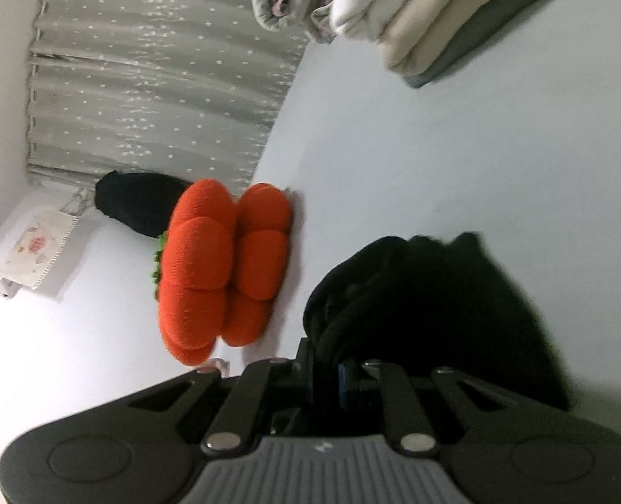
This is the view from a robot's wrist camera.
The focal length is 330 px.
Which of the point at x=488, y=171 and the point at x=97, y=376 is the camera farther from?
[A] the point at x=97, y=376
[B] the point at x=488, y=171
A
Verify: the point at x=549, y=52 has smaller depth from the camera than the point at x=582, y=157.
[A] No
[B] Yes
A
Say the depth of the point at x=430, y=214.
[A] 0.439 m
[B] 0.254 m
B
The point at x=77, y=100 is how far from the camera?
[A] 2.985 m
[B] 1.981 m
B
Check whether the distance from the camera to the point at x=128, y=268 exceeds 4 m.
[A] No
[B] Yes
A
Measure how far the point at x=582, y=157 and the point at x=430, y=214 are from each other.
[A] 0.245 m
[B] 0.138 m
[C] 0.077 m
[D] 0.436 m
B
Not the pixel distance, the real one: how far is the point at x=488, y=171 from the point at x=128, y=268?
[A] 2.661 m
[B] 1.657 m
A
